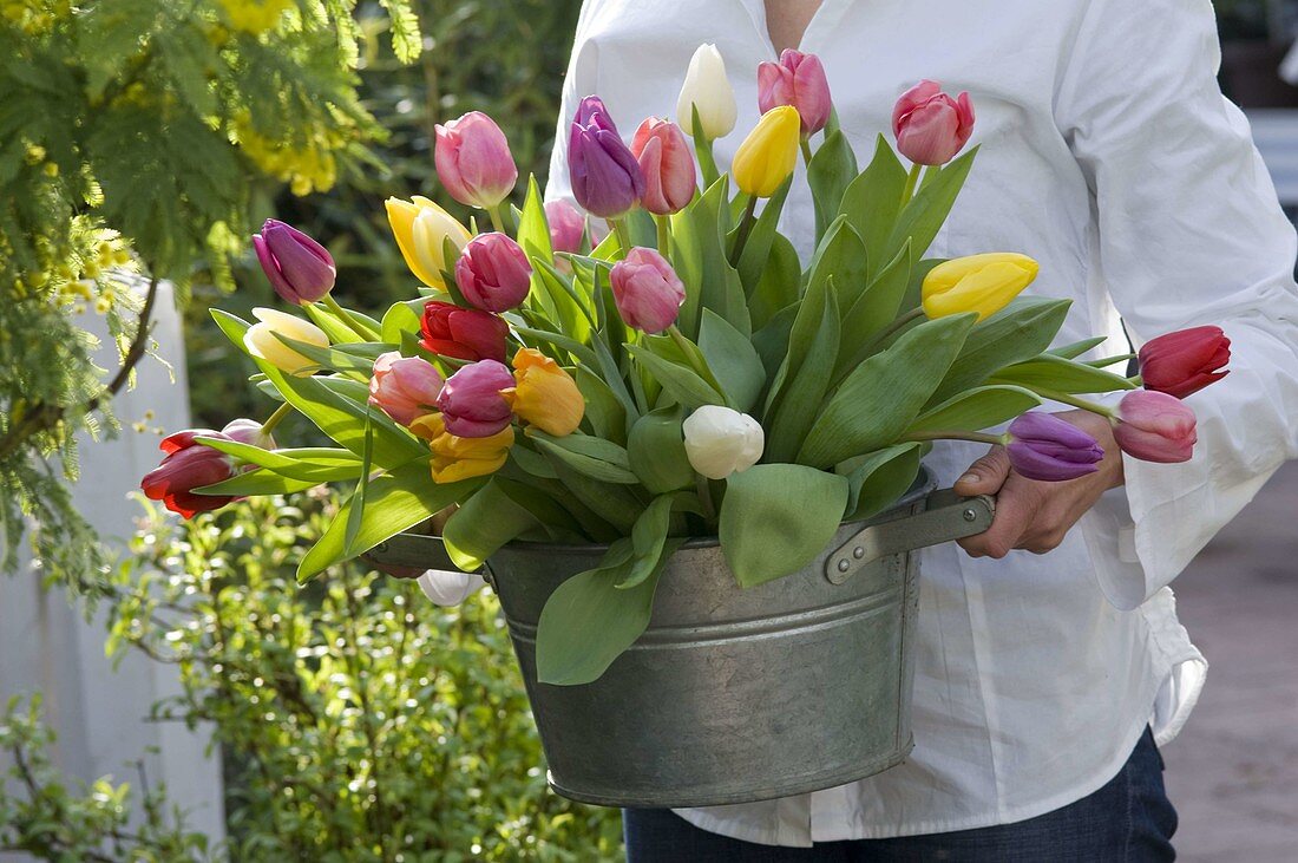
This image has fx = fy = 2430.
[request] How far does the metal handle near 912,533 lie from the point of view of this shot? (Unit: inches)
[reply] The metal handle near 912,533 sits about 55.1 inches away.
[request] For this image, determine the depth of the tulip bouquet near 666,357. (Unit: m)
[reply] Roughly 1.380 meters.
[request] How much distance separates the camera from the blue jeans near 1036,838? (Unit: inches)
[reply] 65.0 inches.
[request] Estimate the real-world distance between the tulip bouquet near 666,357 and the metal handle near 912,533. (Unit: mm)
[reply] Looks like 175 millimeters.
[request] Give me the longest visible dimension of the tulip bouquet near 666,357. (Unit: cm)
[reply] 60.7 centimeters, roughly.
